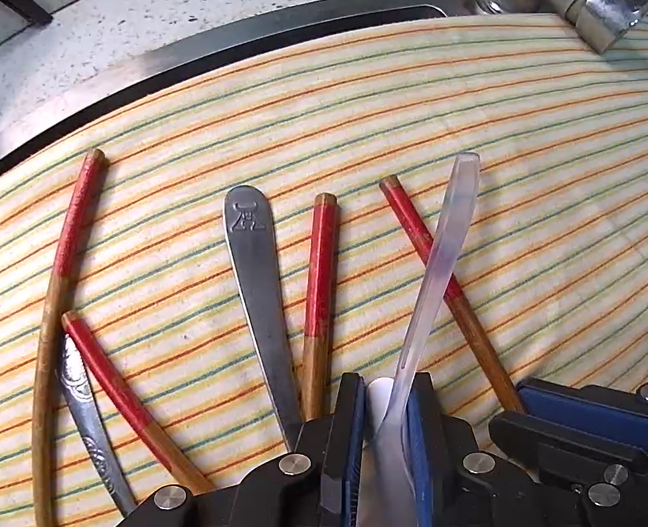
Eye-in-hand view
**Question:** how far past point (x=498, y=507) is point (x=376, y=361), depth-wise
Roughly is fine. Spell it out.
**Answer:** Sixty-six millimetres

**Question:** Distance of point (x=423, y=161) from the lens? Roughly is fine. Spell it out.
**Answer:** One hundred forty-six millimetres

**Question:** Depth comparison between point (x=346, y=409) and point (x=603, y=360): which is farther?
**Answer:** Point (x=603, y=360)

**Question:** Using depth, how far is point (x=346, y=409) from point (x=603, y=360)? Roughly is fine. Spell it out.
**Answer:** One hundred seven millimetres

